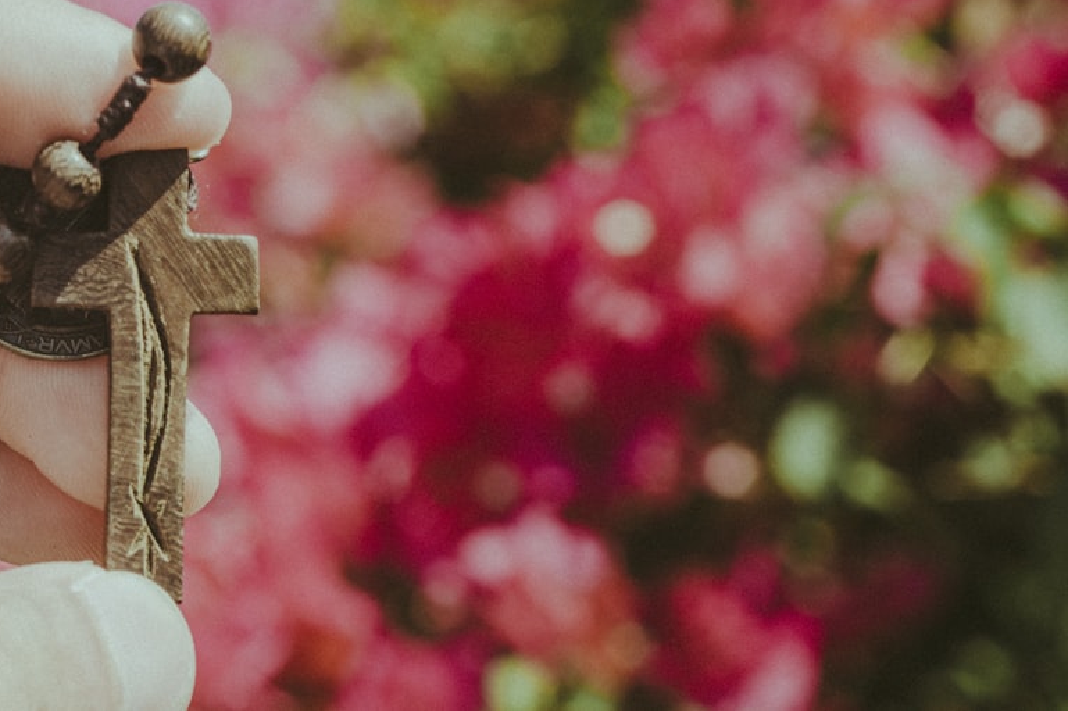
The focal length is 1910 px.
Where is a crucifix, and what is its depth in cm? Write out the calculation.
Location: (147, 338)
Edge pixels: (147, 154), (147, 575)
Size in pixels = 575 - 154 = 421 px
Real size ≈ 4.3 cm
Depth = focal length × real size / size in pixels = 1910 × 4.3 / 421 = 19.5 cm
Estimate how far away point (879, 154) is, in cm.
24.8
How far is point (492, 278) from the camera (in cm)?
24.9
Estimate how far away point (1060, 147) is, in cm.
25.1
